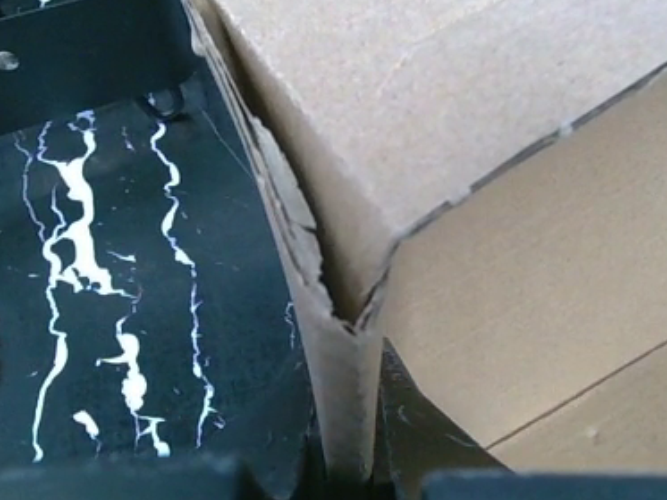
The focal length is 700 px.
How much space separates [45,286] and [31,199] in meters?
0.04

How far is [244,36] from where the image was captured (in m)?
0.09

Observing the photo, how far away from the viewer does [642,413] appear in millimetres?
204

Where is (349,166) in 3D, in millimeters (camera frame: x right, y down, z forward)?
(2, -9, 75)

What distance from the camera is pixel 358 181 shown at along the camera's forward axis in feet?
0.24

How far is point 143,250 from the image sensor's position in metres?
0.27

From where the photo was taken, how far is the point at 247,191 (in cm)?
27.7

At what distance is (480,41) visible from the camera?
0.09 meters

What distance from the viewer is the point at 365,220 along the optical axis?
0.07 metres

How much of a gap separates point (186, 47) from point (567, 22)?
20.5 cm

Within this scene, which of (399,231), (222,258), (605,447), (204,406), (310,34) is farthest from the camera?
(222,258)

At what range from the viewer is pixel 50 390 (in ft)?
0.83

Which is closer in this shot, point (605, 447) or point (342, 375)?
point (342, 375)

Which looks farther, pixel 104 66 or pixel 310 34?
pixel 104 66

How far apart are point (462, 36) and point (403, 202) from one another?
1.10 inches

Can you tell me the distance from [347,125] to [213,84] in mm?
232

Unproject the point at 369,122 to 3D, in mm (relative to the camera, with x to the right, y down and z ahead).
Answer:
(4, -14, 79)

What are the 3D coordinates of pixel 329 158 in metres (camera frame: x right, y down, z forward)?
(0.000, -0.010, 0.078)

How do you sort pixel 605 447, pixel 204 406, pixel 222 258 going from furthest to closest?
pixel 222 258 → pixel 204 406 → pixel 605 447

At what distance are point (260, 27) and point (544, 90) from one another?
0.127ft

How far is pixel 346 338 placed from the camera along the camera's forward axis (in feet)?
0.25

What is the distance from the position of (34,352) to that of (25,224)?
0.177ft

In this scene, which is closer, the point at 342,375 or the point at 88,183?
the point at 342,375
